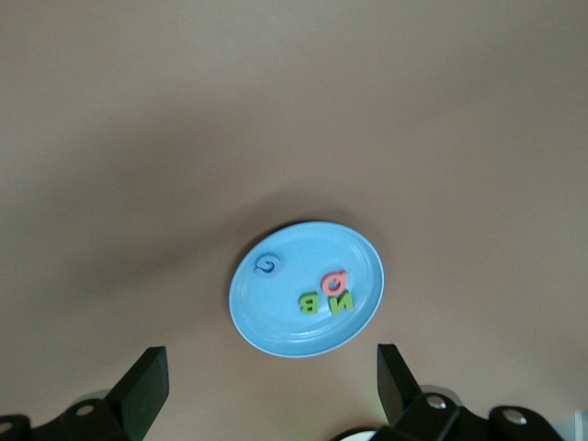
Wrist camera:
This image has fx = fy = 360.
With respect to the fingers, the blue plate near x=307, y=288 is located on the right.
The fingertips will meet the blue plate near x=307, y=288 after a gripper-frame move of 0.028 m right, 0.062 m down and 0.296 m forward.
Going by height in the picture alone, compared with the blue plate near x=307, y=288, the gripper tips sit lower.
